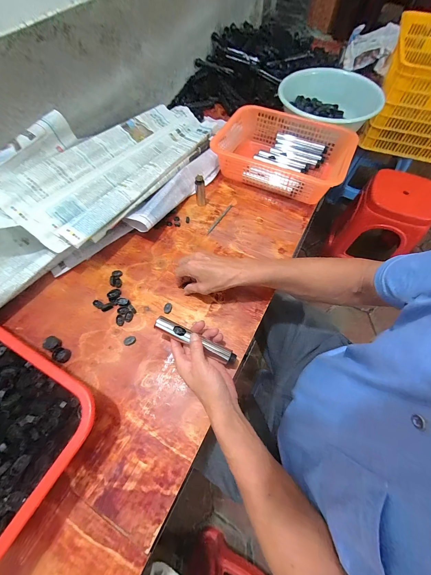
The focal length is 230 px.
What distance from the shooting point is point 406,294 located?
0.992 feet

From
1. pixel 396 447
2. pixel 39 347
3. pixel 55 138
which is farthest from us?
pixel 55 138

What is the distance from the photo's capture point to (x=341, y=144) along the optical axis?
0.62 m

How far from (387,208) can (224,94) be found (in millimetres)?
743

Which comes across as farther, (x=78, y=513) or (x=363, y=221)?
(x=363, y=221)

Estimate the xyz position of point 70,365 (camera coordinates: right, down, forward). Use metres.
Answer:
(-0.265, 0.142, 0.425)

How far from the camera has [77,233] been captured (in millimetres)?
449

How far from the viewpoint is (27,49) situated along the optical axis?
438mm

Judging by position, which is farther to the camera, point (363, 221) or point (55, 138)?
point (363, 221)

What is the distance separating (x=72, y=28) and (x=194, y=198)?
0.40 meters

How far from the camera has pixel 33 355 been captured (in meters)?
0.35

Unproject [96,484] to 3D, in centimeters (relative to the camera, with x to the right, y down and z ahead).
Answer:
(-17.7, 29.4, 34.7)

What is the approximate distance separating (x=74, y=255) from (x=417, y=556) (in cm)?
64.5

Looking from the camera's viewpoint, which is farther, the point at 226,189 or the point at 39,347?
the point at 226,189

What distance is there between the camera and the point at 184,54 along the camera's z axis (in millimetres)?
773

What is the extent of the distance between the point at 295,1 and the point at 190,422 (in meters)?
2.40

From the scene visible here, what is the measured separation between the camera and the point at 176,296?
488 millimetres

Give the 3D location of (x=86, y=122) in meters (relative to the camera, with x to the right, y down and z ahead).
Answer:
(-0.326, -0.418, 0.589)

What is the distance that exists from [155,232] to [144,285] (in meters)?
0.14

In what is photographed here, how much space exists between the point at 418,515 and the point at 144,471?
336mm

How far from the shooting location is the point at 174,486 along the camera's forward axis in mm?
346

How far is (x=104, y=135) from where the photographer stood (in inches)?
22.17

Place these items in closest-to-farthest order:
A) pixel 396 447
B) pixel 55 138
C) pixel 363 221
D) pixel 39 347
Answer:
pixel 396 447 → pixel 39 347 → pixel 55 138 → pixel 363 221
